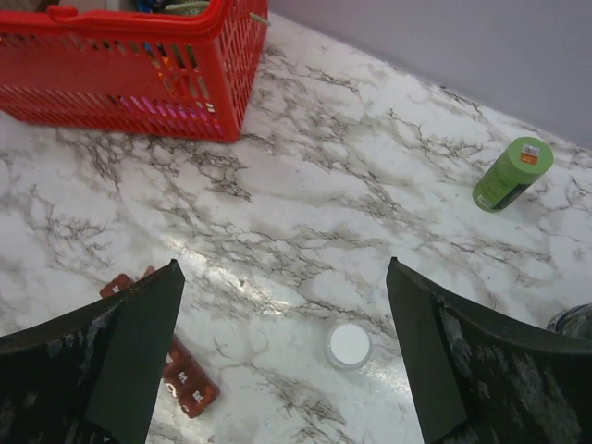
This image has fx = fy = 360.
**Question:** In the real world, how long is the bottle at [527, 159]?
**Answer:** I make the bottle at [527, 159] about 0.112 m.

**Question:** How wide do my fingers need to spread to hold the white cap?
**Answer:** I'd estimate 0.045 m.

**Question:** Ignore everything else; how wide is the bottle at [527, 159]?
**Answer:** Best guess: 0.047 m.

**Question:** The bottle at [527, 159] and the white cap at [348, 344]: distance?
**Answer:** Looks like 0.287 m.

